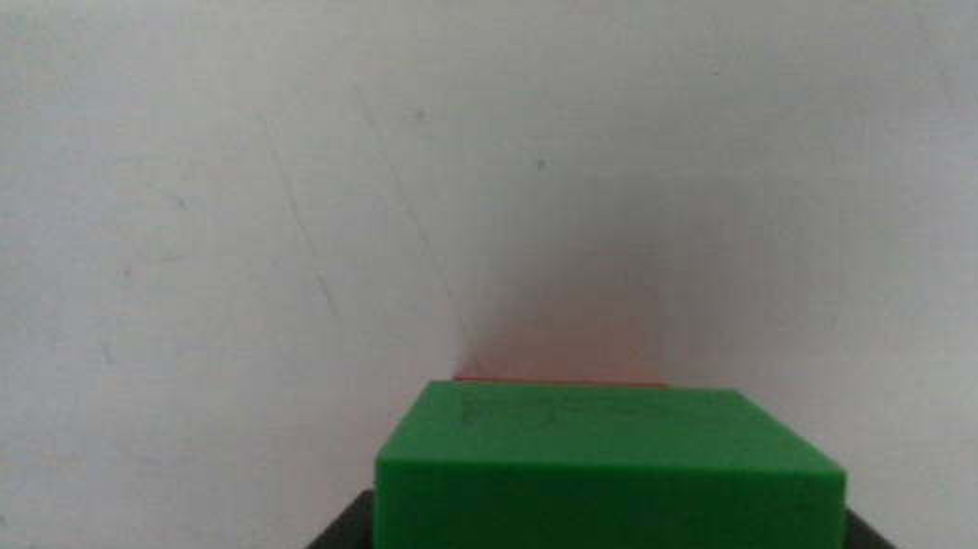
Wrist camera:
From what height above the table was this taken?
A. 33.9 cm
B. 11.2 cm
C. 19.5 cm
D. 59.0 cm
C
